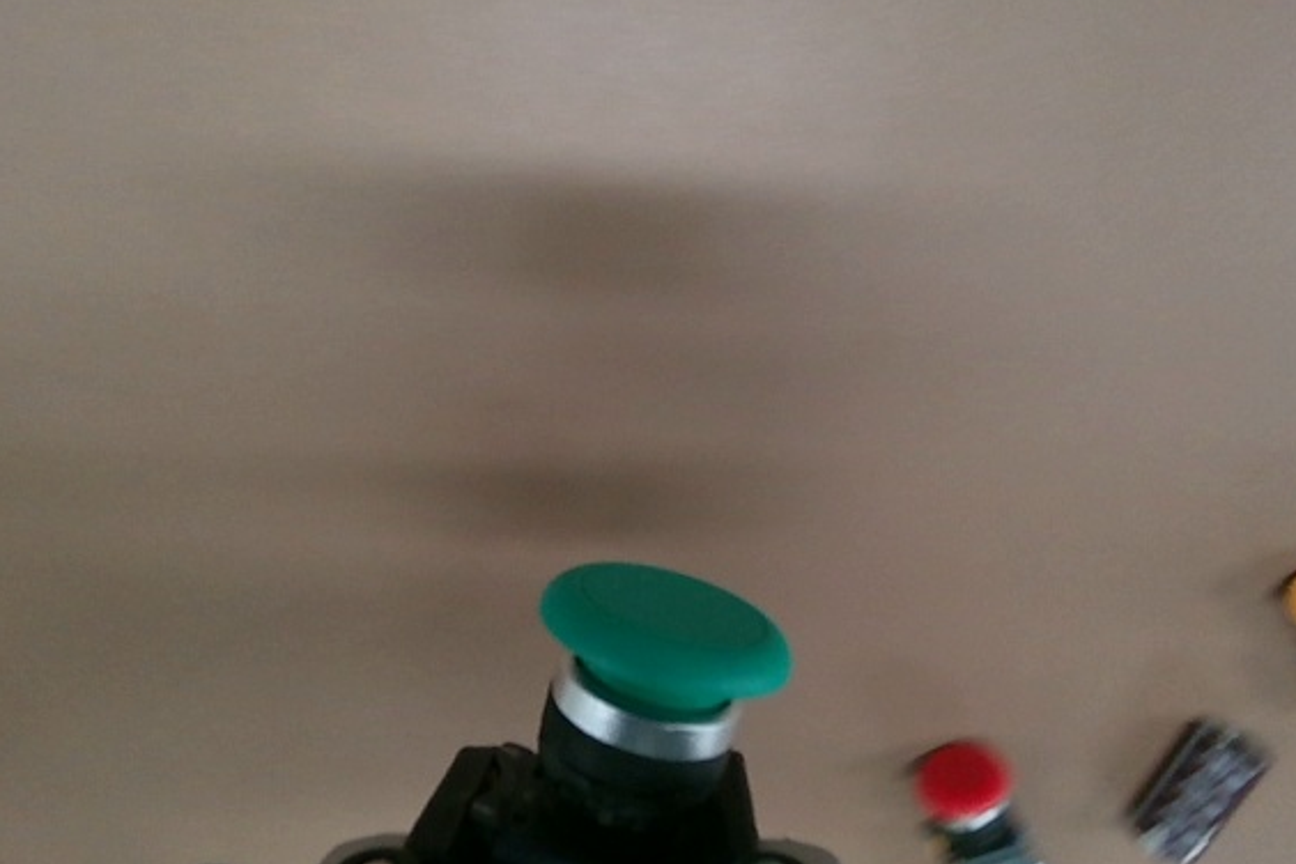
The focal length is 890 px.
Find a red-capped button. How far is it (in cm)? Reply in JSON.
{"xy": [968, 782], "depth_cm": 38.0}
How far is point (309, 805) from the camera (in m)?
0.400
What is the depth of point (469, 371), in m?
0.329
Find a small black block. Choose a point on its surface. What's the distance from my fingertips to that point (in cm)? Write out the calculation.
Where the fingertips would meet: at (604, 805), depth ≈ 16.4 cm
Small black block: at (1198, 789), depth ≈ 38.2 cm
Ahead = object depth − fingertip depth = 38.2 − 16.4 = 21.8 cm
Right of the fingertips ≈ 24.3 cm
Down from the fingertips ≈ 7.4 cm
Distance = √(ahead² + right² + down²) = √(21.8² + 24.3² + 7.4²) = 33.5 cm
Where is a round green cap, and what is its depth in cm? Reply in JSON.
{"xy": [665, 628], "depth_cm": 13.2}
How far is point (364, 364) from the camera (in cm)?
32.7
